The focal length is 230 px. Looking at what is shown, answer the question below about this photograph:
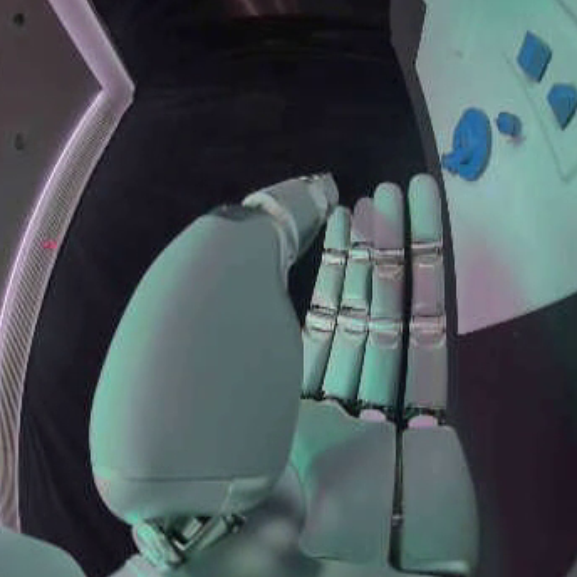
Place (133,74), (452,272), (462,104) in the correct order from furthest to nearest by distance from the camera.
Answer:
(133,74) > (452,272) > (462,104)

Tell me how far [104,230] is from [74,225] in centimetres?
31.7

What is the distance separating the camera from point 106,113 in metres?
1.07

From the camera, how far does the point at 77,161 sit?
2.938 ft

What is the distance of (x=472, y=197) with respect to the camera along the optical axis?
0.610 feet

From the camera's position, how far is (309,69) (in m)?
1.00

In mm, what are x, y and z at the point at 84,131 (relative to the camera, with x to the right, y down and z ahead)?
(-1298, -777, 929)

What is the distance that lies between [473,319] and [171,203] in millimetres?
1024

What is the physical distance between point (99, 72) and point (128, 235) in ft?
4.23

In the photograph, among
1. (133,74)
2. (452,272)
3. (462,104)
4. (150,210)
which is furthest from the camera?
(133,74)

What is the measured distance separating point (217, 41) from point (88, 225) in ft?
4.32

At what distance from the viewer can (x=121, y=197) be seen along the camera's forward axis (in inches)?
36.14

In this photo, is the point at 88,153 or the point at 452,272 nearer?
the point at 452,272

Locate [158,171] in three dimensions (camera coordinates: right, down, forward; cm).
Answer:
(-64.0, -45.3, 93.7)

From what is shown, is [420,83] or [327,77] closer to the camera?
[420,83]

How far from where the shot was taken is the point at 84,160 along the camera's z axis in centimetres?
93.4

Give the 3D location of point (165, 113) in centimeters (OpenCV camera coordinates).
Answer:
(-75.7, -85.8, 109.2)

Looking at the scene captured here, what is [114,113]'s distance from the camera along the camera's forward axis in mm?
1137

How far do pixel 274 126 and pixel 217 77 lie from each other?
616 mm

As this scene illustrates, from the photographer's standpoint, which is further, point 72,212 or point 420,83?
point 72,212

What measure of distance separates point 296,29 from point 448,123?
4.597ft

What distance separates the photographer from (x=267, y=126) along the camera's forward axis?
0.93m

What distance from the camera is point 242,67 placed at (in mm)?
1096
